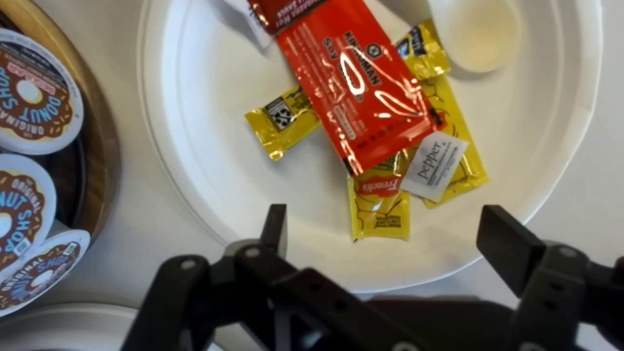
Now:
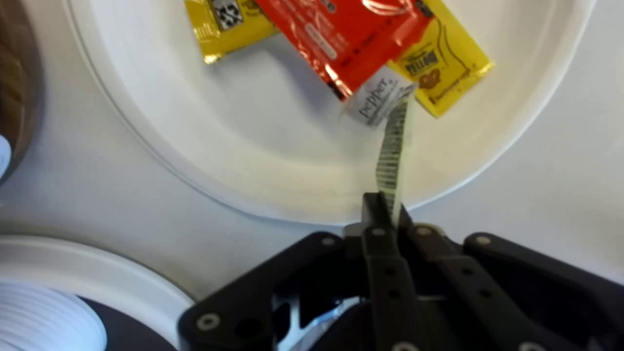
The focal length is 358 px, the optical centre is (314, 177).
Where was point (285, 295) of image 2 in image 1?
on the gripper
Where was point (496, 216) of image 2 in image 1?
hidden
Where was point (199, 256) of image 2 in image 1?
hidden
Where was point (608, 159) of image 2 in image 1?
out of view
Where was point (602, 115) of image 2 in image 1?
out of view
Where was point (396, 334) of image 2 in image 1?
on the gripper
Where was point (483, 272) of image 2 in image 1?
on the gripper
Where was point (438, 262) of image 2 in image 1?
on the gripper
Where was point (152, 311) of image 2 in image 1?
out of view
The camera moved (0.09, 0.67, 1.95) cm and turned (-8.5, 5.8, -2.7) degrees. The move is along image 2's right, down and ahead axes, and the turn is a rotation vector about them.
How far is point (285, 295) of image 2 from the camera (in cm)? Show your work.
Match in image 1: it moves with the camera, so can't triangulate
Estimated depth: about 10.0 cm
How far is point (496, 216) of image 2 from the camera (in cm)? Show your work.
Match in image 1: hidden, so can't triangulate
Estimated depth: about 22.8 cm
